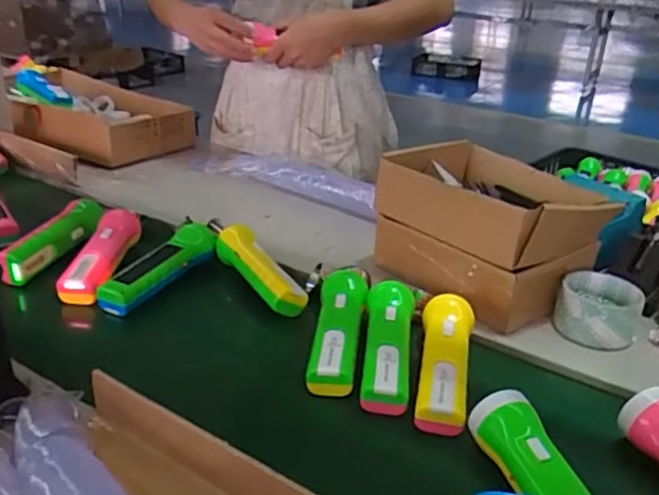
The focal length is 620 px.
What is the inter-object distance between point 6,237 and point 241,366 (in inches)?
14.32

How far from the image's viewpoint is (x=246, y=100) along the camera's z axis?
1193 millimetres

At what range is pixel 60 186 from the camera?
101.6 centimetres

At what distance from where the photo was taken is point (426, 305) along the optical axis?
645 mm

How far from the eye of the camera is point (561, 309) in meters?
0.666

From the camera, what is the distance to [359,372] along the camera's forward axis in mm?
568

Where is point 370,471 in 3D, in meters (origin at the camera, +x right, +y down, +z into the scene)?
(0.038, 0.203, 0.560)

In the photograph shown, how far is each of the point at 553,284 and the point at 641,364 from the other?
0.121 m

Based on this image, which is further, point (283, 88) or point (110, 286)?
point (283, 88)

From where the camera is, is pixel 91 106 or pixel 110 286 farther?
pixel 91 106

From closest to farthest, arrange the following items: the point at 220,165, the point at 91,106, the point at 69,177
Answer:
the point at 69,177, the point at 220,165, the point at 91,106

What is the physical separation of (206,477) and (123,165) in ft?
2.550

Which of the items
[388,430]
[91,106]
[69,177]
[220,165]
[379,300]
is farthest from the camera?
[91,106]

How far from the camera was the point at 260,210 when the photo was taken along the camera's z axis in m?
0.953

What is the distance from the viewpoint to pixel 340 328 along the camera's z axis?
604mm

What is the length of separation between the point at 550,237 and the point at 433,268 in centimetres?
15.5

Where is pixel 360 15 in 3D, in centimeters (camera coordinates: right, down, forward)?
(5.5, -40.6, 108.3)

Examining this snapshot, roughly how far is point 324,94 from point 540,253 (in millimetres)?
607

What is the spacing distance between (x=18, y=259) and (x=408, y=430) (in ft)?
1.617

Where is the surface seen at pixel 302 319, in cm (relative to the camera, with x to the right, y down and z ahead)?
(-3.1, 8.1, 69.5)

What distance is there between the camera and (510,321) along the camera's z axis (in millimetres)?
670

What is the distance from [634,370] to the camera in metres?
0.625
